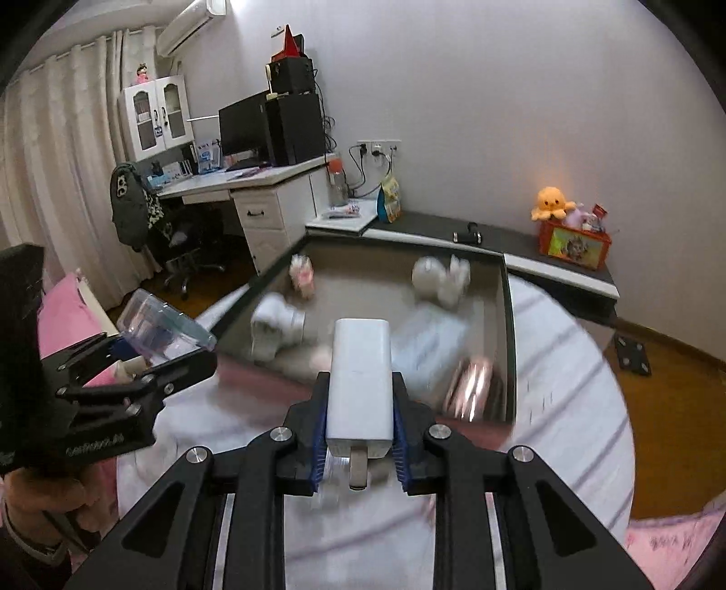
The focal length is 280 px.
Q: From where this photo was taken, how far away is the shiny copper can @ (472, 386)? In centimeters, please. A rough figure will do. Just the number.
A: 19
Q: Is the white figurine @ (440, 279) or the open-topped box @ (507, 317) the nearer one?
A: open-topped box
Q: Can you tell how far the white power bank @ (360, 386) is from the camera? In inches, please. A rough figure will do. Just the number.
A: 4
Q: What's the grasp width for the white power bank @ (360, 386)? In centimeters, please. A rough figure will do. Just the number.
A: 2
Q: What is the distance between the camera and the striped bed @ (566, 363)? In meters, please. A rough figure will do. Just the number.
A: 0.23
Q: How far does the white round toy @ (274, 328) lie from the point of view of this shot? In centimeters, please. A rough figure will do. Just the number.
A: 27
